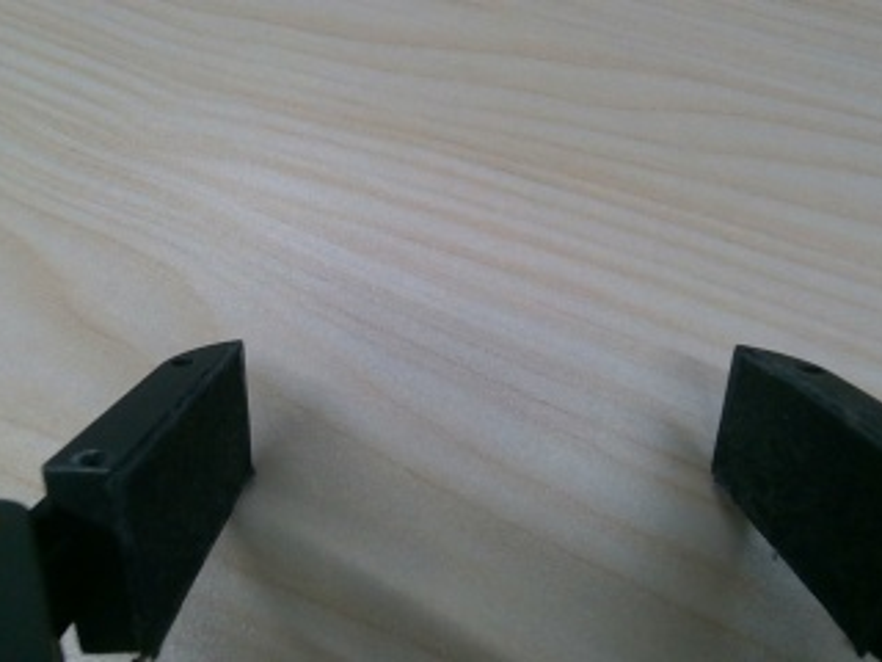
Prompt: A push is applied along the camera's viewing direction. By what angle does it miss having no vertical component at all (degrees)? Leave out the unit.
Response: 61

